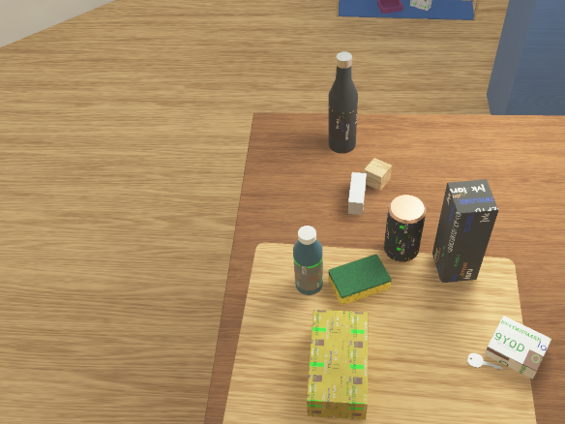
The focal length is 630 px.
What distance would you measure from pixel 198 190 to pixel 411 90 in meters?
0.957

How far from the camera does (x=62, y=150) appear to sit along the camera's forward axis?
2.395 metres

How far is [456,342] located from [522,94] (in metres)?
1.323

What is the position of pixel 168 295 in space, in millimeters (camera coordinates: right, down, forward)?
(-351, 259, 1939)

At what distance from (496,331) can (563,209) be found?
0.346 m

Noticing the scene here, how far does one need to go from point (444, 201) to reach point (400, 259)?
15.7 cm

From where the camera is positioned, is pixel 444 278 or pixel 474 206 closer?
pixel 474 206

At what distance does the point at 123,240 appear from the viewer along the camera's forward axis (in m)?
2.092

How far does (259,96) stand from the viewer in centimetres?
254.0

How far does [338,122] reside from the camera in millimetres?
1299

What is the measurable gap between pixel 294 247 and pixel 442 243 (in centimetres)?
26.2

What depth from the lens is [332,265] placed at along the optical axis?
1172 millimetres

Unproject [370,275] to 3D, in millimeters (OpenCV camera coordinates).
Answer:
(157, 113, 1118)

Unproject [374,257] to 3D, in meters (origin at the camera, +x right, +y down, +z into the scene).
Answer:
(0.169, 0.082, 1.143)

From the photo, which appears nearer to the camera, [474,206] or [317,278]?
[474,206]

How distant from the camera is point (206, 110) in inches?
98.39

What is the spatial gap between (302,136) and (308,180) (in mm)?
135

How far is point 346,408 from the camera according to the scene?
95.1 cm

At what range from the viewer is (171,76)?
2.654m

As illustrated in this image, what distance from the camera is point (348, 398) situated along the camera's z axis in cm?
94.0
